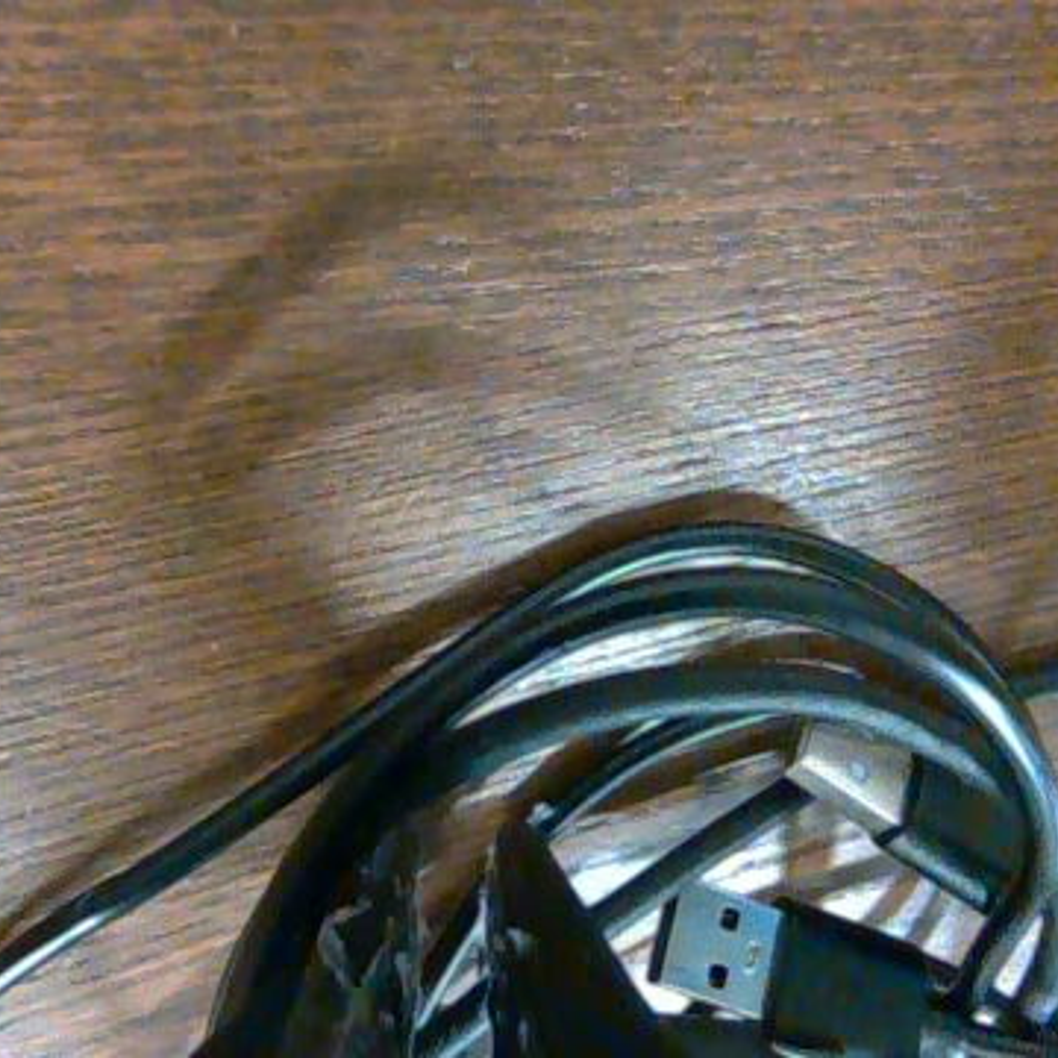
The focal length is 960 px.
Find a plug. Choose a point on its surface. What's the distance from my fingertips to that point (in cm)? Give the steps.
Where the fingertips would meet: pixel (462, 868), depth ≈ 9.5 cm
Plug: pixel (780, 965), depth ≈ 11.1 cm
Forward = object depth - fingertip depth = 11.1 - 9.5 = 1.6 cm
Right of the fingertips ≈ 3.7 cm
Down from the fingertips ≈ 1.7 cm
Distance = √(forward² + right² + down²) = √(1.6² + 3.7² + 1.7²) = 4.4 cm
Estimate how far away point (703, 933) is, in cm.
11.3
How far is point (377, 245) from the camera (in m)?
0.078
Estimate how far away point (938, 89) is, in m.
0.087
